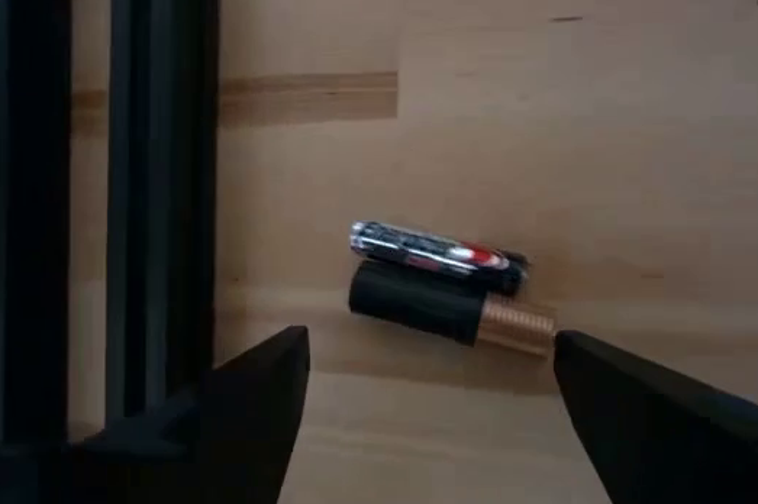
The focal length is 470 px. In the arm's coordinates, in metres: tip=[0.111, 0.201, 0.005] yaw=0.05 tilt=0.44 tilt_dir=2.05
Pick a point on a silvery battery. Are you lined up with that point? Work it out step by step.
Silvery battery: at (436, 254)
Where the gripper would land: (434, 343)
Error right in the image ≈ 0.000 m
Error up in the image ≈ 0.022 m
Image right, in the arm's axes = (cos(yaw), sin(yaw)) = (cos(0.05), sin(0.05)) = (0.999, 0.050)
Image up, in the arm's axes = (-sin(yaw), cos(yaw)) = (-0.050, 0.999)
Move = error right * image right + error up * image up = 0.000 * (0.999, 0.050) + 0.022 * (-0.050, 0.999) = (-0.001, 0.022) m
Goal = tip + move = (0.111, 0.201) + (-0.001, 0.022) = (0.110, 0.223) m
Distance to move = sqrt((-0.001)^2 + 0.022^2) = 0.022 m
Lined up (within 0.02 m)? 0.022 >= 0.02, so no
